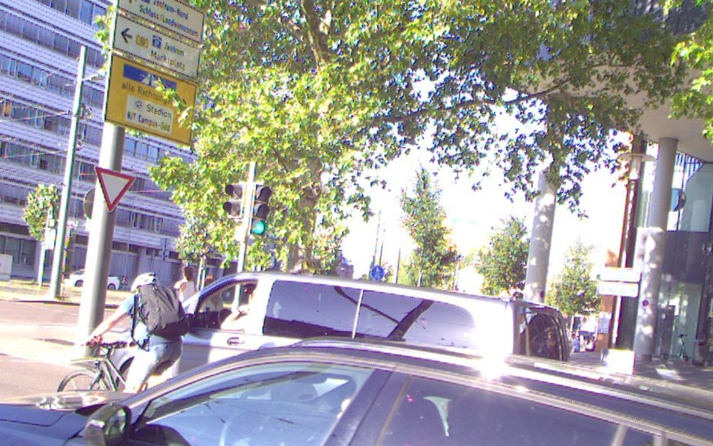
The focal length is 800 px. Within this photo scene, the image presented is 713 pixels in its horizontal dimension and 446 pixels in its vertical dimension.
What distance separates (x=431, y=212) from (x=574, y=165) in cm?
1810

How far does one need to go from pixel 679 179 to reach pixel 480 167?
24.0 meters

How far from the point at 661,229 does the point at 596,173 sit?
14438mm

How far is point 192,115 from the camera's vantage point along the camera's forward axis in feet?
52.8

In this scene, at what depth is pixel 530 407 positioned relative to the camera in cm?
227

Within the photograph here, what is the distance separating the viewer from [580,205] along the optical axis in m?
20.1

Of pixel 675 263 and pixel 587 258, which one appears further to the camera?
pixel 587 258

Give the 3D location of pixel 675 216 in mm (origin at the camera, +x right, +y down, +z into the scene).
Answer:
(16032, -239, 40763)

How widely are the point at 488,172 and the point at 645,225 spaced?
989 inches

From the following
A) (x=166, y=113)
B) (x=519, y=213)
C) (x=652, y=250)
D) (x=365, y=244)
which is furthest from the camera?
(x=365, y=244)

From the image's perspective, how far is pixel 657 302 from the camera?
35.0m

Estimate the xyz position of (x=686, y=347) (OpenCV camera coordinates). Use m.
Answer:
(15.20, 5.54, 36.61)

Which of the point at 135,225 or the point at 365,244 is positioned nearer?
the point at 365,244

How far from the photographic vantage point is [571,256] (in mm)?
53944

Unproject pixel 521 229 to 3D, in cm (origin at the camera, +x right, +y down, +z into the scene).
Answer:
(937, 41, 4577)

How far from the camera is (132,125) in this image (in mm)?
14993

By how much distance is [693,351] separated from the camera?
129 feet

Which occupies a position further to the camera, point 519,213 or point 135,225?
point 135,225

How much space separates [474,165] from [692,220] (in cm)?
2569

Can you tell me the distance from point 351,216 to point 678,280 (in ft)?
88.7

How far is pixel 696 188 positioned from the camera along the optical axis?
40447mm

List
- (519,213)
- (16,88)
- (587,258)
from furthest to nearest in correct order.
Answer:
(16,88)
(587,258)
(519,213)

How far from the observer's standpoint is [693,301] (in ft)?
130
